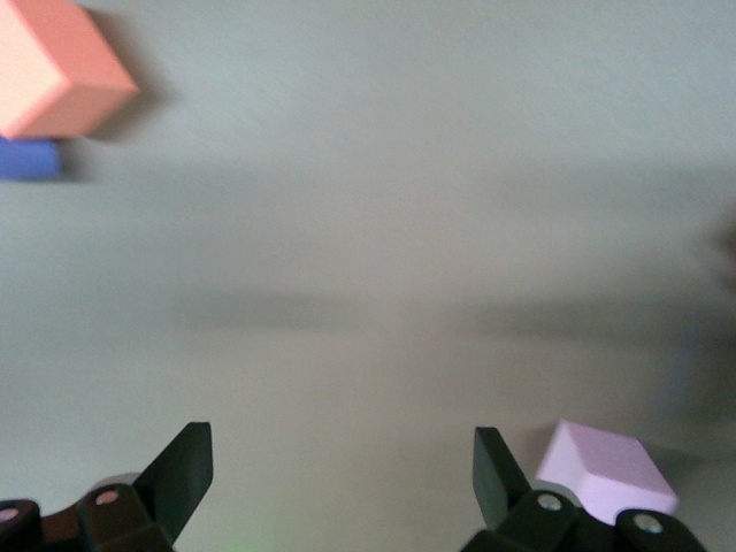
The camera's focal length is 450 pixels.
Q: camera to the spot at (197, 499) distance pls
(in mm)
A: Estimated at 140 mm.
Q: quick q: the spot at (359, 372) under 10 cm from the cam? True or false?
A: false
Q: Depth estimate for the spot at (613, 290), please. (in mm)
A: I'd say 308 mm.
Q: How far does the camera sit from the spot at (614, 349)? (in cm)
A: Its depth is about 32.1 cm.
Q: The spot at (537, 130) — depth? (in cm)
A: Roughly 28.1 cm from the viewpoint.
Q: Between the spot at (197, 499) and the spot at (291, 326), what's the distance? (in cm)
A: Approximately 21.3 cm.
